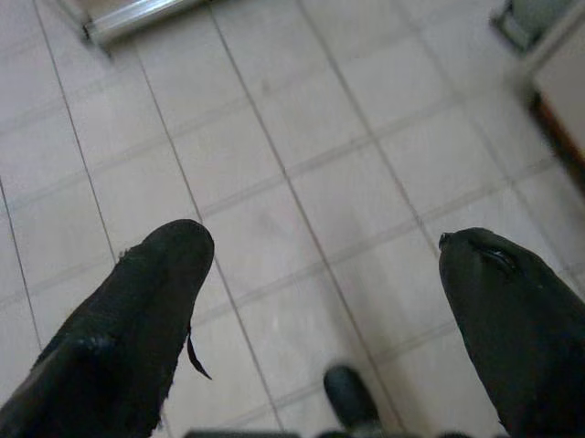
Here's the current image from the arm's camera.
How far into the scene is pixel x=356, y=30, counting from the camera, in millimetres? Roughly is fine. Answer in a sentence. It's about 793 mm away.
Looking at this photo, what's the depth of pixel x=314, y=316, in millimetres? Roughly is fine. Tell me briefly. Roughly 679 mm.
how far between pixel x=356, y=30 and pixel x=33, y=153
Report lengths in millimetres. Roughly is fine. Tell me briefly. Close to 756 mm.
Say the depth of pixel x=507, y=266. Report lengths in millimetres. Roughly is fine. Tell me briefly. 73 mm.
depth of pixel x=526, y=313
Report lengths in millimetres. Roughly is fine. Answer in a sentence. The camera is 67 mm from pixel x=526, y=313.
depth of pixel x=33, y=153
Report lengths in millimetres. Roughly is fine. Tell me briefly. 822 mm, roughly.
Give the depth of pixel x=196, y=206 relative to the camera. Report lengths in millimetres. Roughly is fine. Tell me briefly. Maybe 760 mm.
